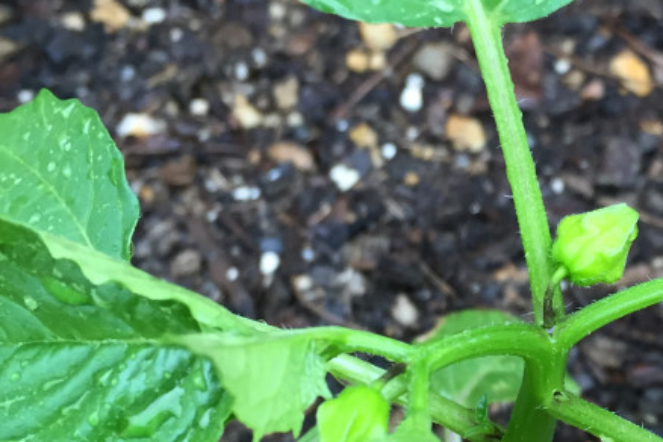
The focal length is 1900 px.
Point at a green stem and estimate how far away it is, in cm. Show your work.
Pixel: (516, 159)
Endpoints: (473, 0), (551, 317)
Span in pixels = √((551 - 473)² + (317 - 0)²) = 326 px
True span ≈ 3.8 cm
Distance = focal length × true span / span in pixels = 1900 × 3.8 / 326 = 22.1 cm
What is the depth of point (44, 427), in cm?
20.8
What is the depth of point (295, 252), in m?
0.30
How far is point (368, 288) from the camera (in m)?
0.30
